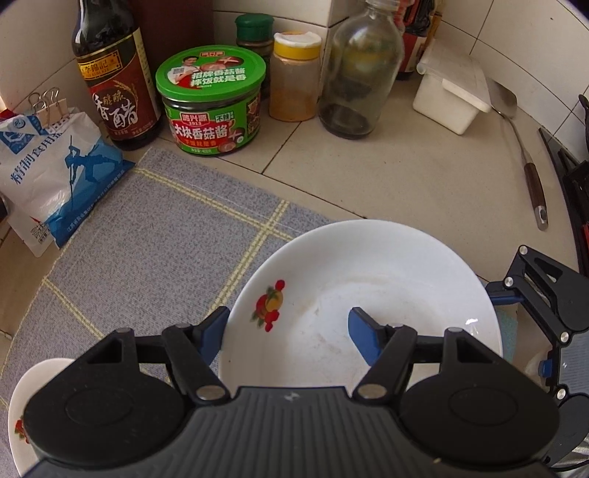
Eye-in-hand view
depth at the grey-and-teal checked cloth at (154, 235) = 0.211 m
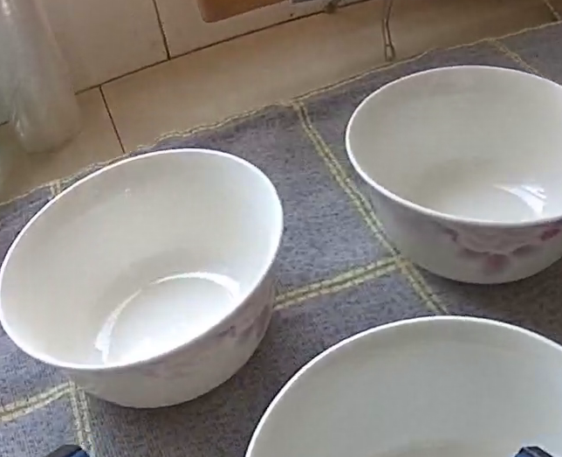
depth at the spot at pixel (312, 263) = 0.288 m
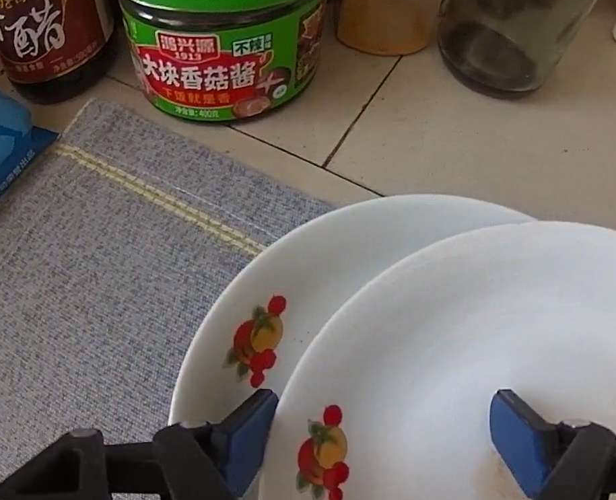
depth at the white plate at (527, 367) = 0.150 m
